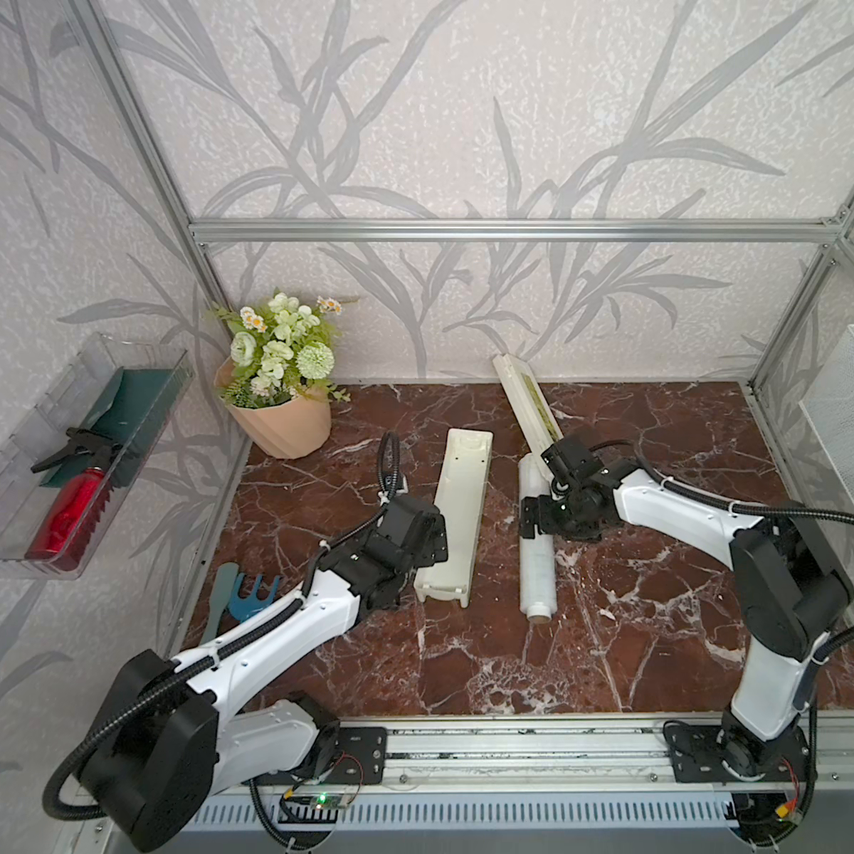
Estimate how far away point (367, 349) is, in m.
1.209
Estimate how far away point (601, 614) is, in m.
0.887
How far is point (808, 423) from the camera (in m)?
0.895
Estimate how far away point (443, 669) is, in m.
0.834
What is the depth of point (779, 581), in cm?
49.0
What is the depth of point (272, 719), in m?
0.596
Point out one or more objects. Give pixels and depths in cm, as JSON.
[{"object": "red spray bottle", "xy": [79, 501], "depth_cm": 61.2}, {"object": "white green artificial flowers", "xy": [283, 350], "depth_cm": 88.5}, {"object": "teal garden trowel", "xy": [228, 576], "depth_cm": 91.6}, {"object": "dark green folded cloth", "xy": [104, 443], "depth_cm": 67.4}, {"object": "terracotta flower pot", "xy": [292, 429], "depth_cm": 98.0}]
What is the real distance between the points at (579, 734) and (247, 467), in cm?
79.6
